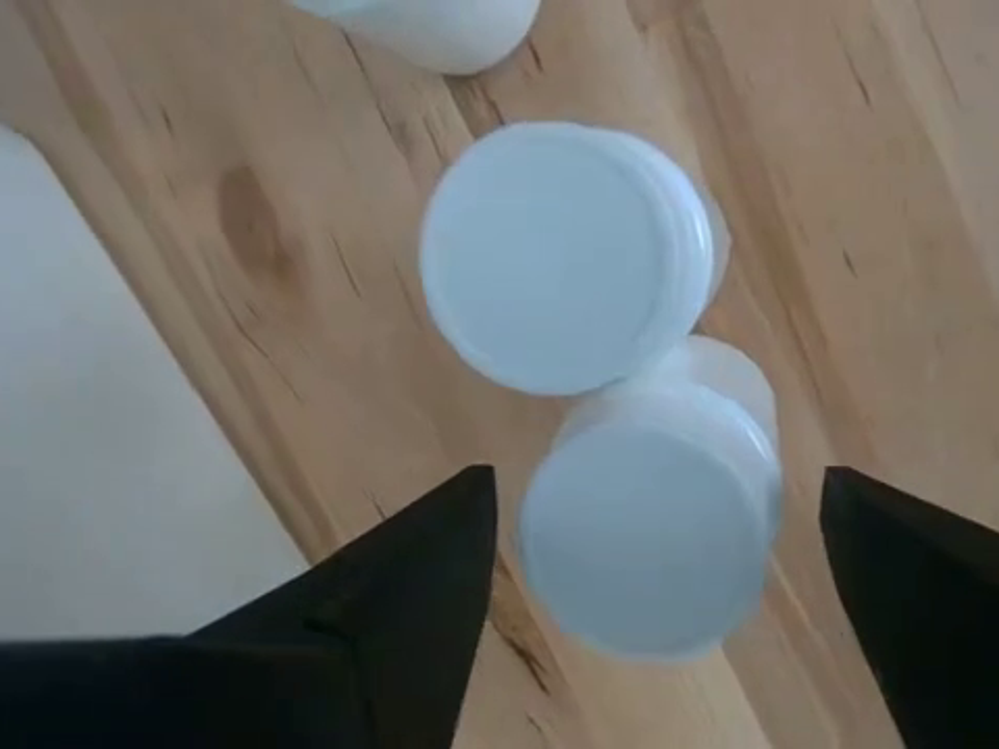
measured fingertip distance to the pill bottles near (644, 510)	19 mm.
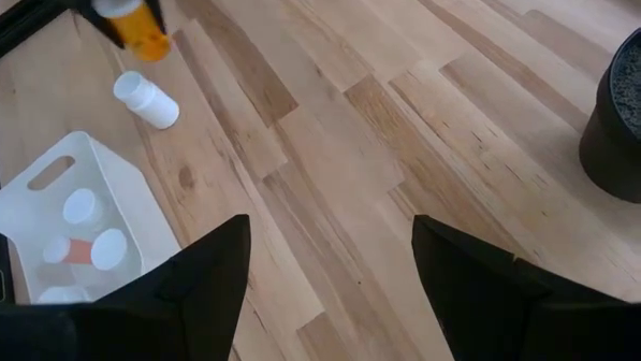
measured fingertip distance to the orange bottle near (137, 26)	300 mm.
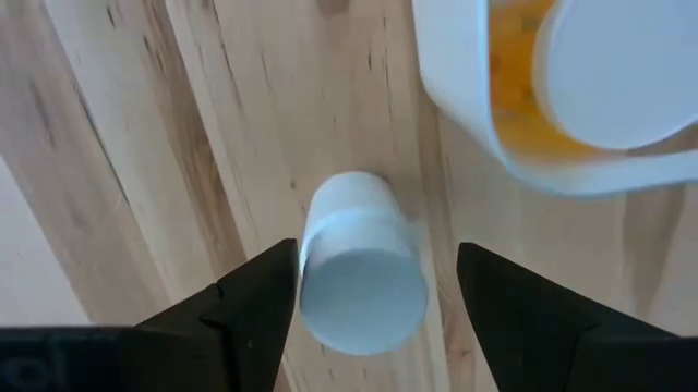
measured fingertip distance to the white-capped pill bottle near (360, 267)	18 mm.
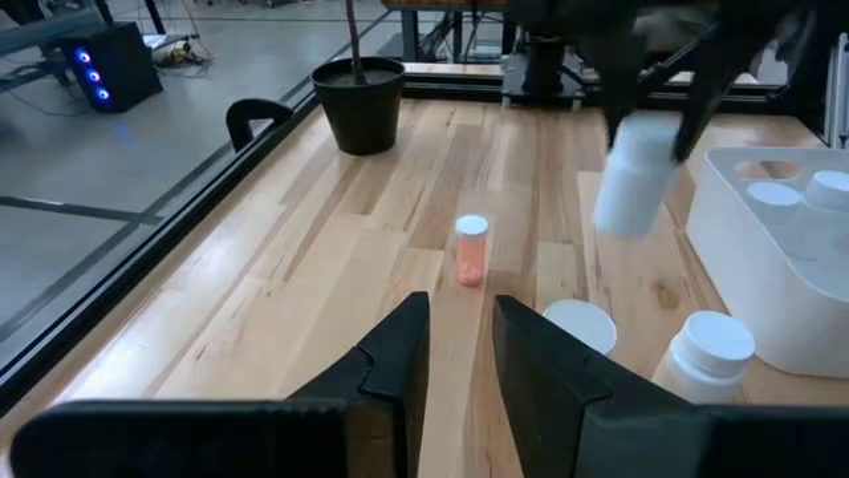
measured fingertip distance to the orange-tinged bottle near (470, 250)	244 mm.
